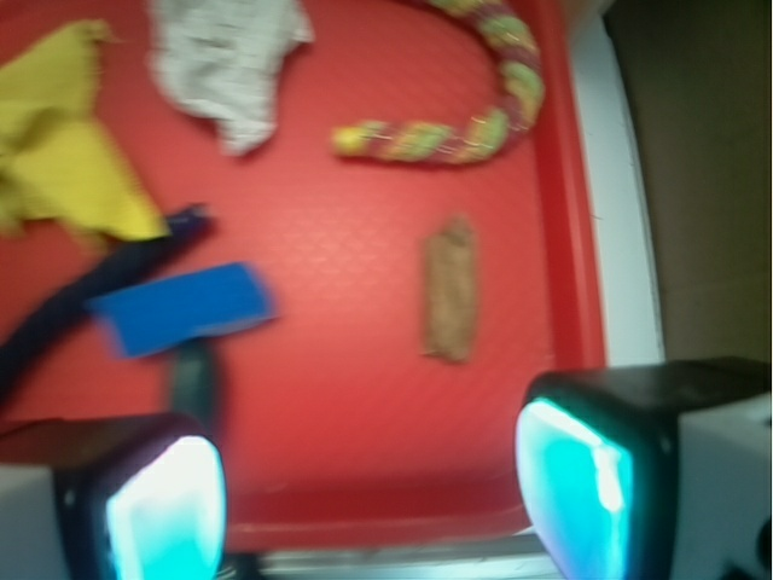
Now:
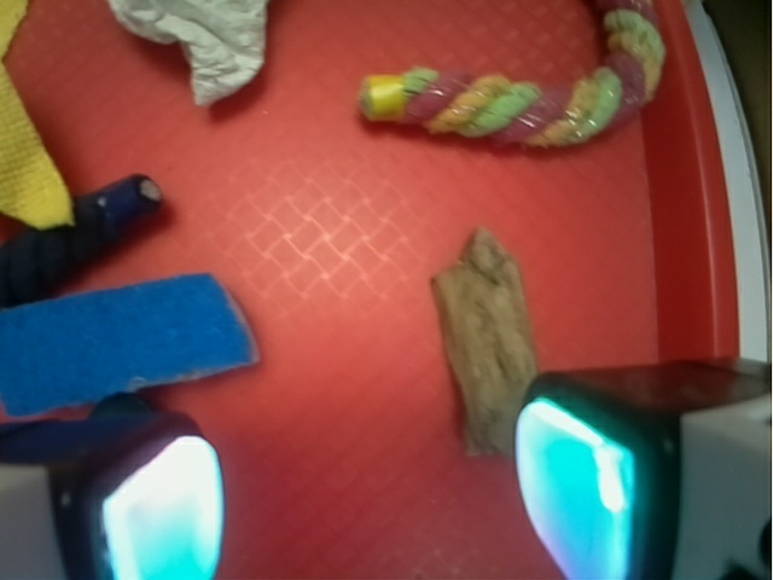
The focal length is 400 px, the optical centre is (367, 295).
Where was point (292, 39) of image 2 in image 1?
[289, 106]
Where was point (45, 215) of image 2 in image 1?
[139, 231]
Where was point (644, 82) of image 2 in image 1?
[524, 115]
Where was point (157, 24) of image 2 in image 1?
[202, 105]
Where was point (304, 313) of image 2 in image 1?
[309, 284]
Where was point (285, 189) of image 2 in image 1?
[292, 205]
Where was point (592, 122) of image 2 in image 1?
[490, 146]
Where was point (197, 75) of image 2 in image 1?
[231, 137]
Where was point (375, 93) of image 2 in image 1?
[344, 141]
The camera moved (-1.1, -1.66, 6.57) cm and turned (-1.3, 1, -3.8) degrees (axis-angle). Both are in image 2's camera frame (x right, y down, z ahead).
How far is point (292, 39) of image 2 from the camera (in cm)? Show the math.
In image 1: (289, 106)
Lens distortion: too large to triangulate
Estimated depth ≈ 12.7 cm
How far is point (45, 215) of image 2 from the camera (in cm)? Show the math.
In image 1: (139, 231)
Lens distortion: too large to triangulate
Estimated depth ≈ 10.3 cm
